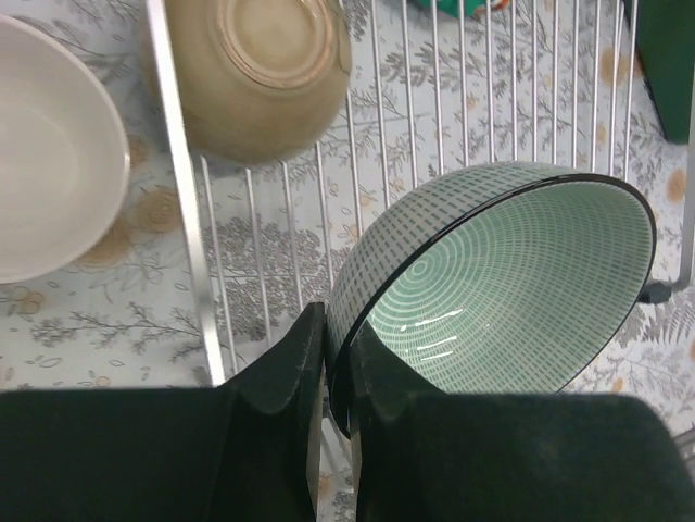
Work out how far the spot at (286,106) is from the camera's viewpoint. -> ~19.5 centimeters.
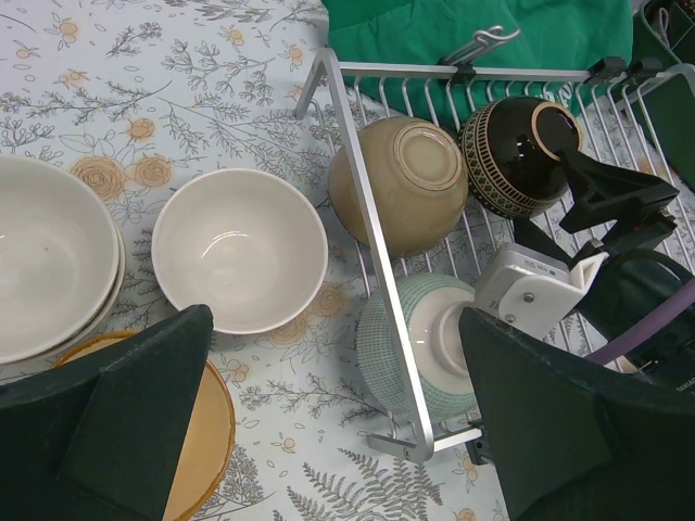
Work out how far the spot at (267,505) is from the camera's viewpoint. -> ~30.3 centimeters.
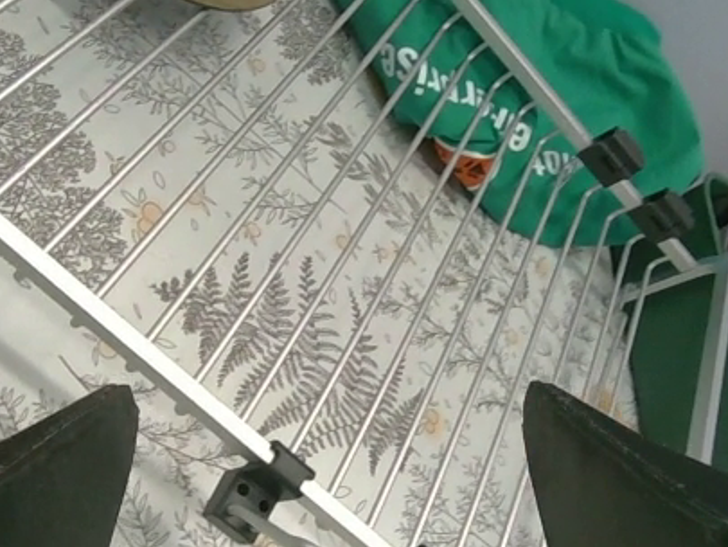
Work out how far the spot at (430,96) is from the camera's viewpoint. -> ~40.7 centimeters.
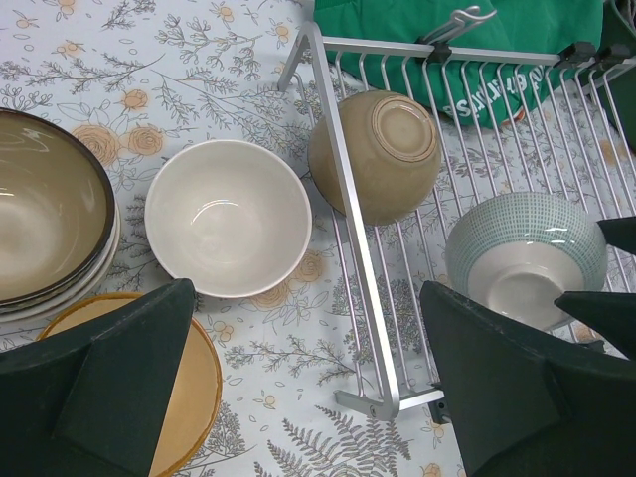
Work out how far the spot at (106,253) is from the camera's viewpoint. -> ~22.5 centimeters.
